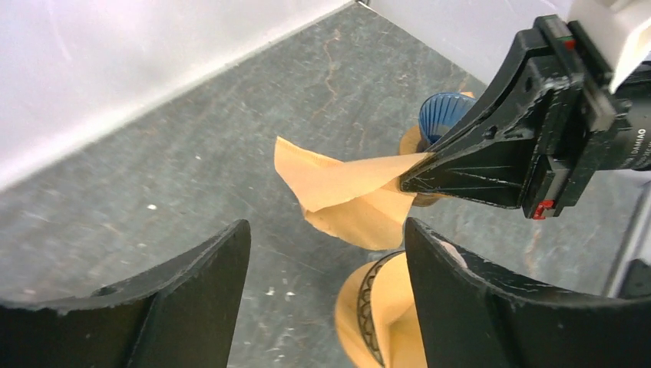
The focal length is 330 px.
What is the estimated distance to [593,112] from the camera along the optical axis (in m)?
0.143

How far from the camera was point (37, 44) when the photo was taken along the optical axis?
1.288 feet

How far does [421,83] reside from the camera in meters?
0.667

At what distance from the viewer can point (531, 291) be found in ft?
0.230

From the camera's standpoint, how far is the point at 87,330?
0.049 metres

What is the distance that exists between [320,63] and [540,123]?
0.544 metres

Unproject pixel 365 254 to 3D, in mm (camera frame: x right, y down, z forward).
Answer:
(48, 97, 467)

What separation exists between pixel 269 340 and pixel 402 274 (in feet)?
0.666

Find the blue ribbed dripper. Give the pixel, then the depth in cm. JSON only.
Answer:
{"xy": [444, 115], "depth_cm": 37.9}

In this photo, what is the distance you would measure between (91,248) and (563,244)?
68.1 centimetres

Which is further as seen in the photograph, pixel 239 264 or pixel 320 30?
pixel 320 30

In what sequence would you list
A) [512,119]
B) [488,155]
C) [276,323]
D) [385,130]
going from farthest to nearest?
1. [385,130]
2. [276,323]
3. [488,155]
4. [512,119]

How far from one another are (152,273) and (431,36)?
81.7cm

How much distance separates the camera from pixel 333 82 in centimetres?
63.1

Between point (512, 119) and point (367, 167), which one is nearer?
point (512, 119)

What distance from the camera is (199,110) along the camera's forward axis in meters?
0.551

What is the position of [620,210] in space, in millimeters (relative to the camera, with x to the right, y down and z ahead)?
(509, 45, 577)

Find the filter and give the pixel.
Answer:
(345, 192)

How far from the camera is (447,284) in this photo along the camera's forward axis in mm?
94
